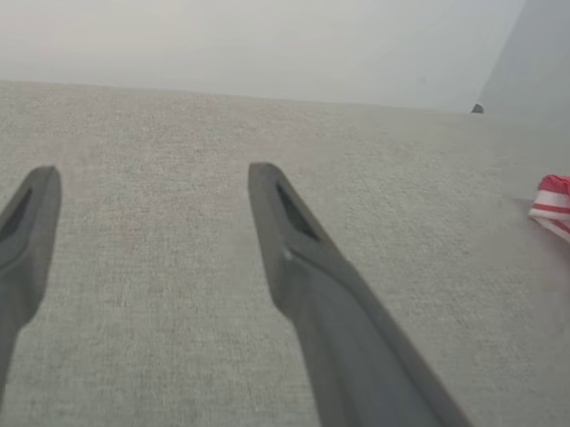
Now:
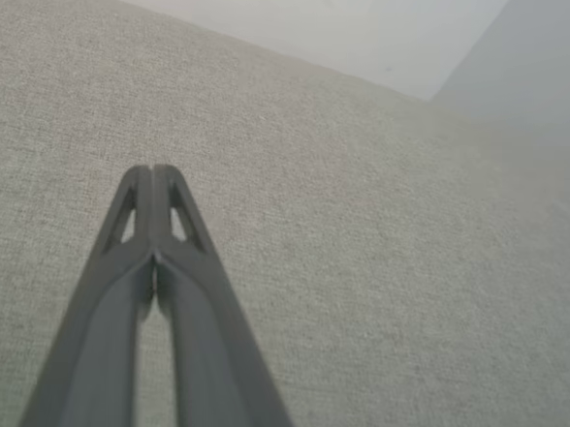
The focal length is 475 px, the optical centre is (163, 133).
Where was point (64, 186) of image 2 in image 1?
[81, 356]
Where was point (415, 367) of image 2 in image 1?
out of view
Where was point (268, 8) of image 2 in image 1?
[278, 50]
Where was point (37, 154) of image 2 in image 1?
[47, 320]
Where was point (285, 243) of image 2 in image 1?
hidden
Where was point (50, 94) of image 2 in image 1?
[56, 235]
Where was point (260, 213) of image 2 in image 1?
hidden
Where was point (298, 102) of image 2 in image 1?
[329, 166]
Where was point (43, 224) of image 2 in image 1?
[61, 415]
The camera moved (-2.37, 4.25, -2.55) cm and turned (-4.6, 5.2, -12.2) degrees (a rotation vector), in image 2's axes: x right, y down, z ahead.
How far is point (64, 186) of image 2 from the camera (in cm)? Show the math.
Same point in image 1: (81, 356)
Lens distortion: small
With the camera's turn undone = (81, 356) rotated by (4.6, -5.2, 12.2) degrees = (-2, 290)
Parallax in y = 290 - 186 = 104 px
Pixels from centre = 290 - 133 = 157 px
Depth = (focal length × move down - pixels from centre × move ahead) / parallax = (475 × 4.25 - 157 × (-2.55)) / 104 = (2018.75 - (-400.35)) / 104 = 2419.1 / 104 = 23.3 cm
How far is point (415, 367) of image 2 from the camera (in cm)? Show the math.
Same point in image 1: out of view, so can't triangulate
Depth ≈ 21.8 cm
